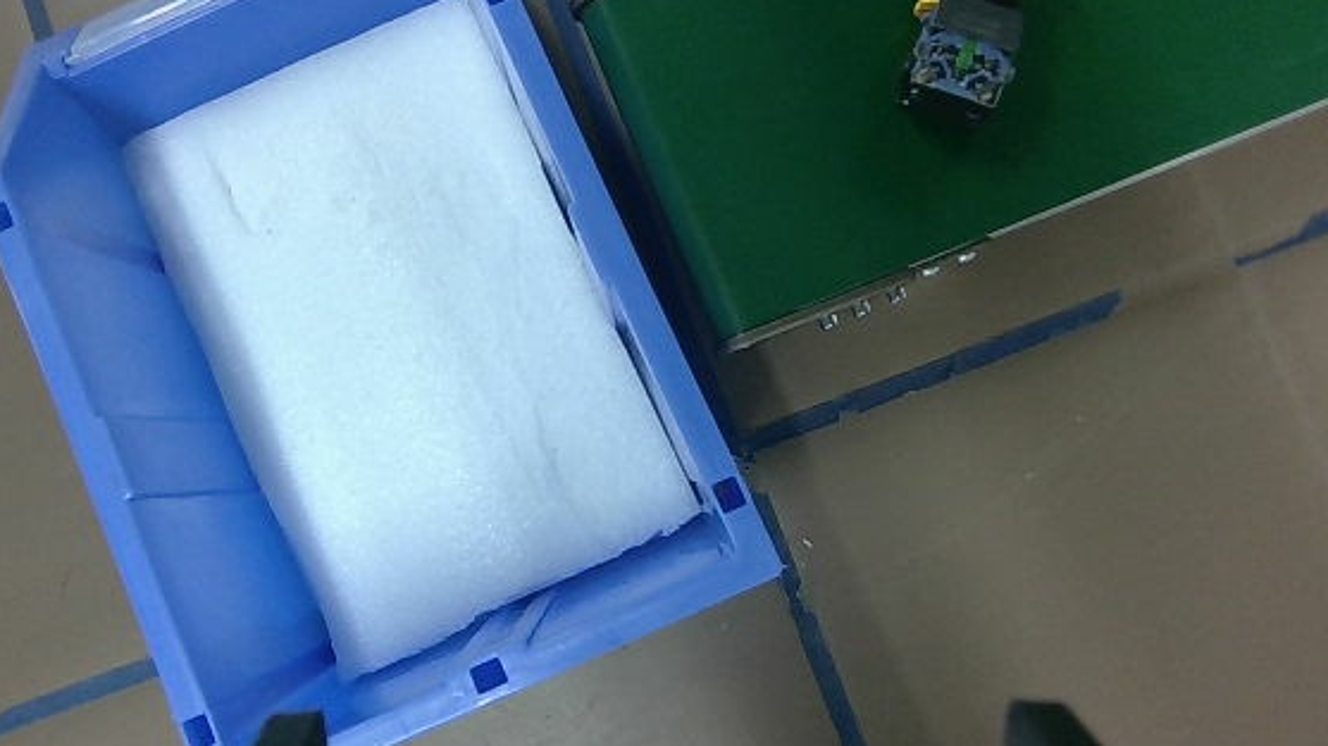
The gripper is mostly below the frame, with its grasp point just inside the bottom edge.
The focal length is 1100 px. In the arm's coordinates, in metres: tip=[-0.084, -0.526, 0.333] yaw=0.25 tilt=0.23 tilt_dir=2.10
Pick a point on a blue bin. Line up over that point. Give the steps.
Blue bin: at (227, 613)
Going straight down, the gripper lands at: (651, 582)
Gap right in the image ≈ -0.153 m
Gap up in the image ≈ -0.014 m
Image right, in the arm's axes = (cos(yaw), sin(yaw)) = (cos(0.25), sin(0.25)) = (0.969, 0.247)
Image up, in the arm's axes = (-sin(yaw), cos(yaw)) = (-0.247, 0.969)
Move = gap right × image right + gap up × image up = -0.153 × (0.969, 0.247) + (-0.014) × (-0.247, 0.969) = (-0.145, -0.051) m
Target = tip + move = (-0.084, -0.526) + (-0.145, -0.051) = (-0.229, -0.577) m
Length of the move = √((-0.145)² + (-0.051)²) = 0.154 m
Already lined up (within 0.02 m)? 0.154 ≥ 0.02, so no
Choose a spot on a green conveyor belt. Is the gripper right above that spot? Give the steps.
Green conveyor belt: at (1176, 10)
Going straight down, the gripper lands at: (651, 582)
Gap right in the image ≈ 0.210 m
Gap up in the image ≈ 0.213 m
Image right, in the arm's axes = (cos(yaw), sin(yaw)) = (cos(0.25), sin(0.25)) = (0.969, 0.247)
Image up, in the arm's axes = (-sin(yaw), cos(yaw)) = (-0.247, 0.969)
Move = gap right × image right + gap up × image up = 0.210 × (0.969, 0.247) + 0.213 × (-0.247, 0.969) = (0.151, 0.258) m
Target = tip + move = (-0.084, -0.526) + (0.151, 0.258) = (0.067, -0.268) m
Length of the move = √(0.151² + 0.258²) = 0.299 m
Lined up (within 0.02 m)? 0.299 ≥ 0.02, so no
